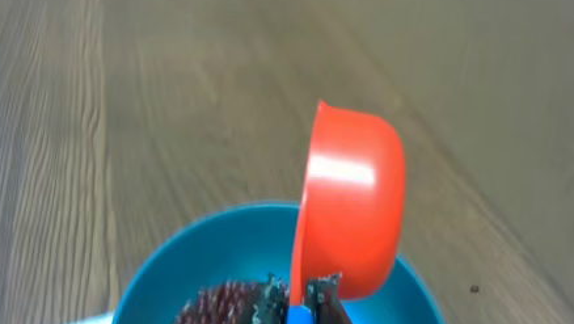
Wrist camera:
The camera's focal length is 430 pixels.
I'm trying to figure out if point (308,228) or point (278,85) is closer to the camera. Which? Use a full sentence.
Answer: For point (308,228) versus point (278,85), closer to the camera is point (308,228).
Would you say point (131,154) is behind point (5,206), depth-wise, from the camera's view?
Answer: Yes
what depth is point (235,159) at
Use a full sentence.
Answer: The distance between the camera and point (235,159) comes out to 43.9 cm.
What depth would a depth sensor at the camera report for point (486,117)? Use a full sentence.
Answer: Judging by eye, point (486,117) is 44.5 cm from the camera.
Please estimate how far point (278,85) lies from point (486,117). Use a full sentence.
Answer: In the real scene, point (278,85) and point (486,117) are separated by 25.3 cm, point to point.
Where along the depth axis is point (496,219), counting from the camera? Use a full sentence.
Answer: In camera coordinates, point (496,219) has a depth of 43.7 cm.
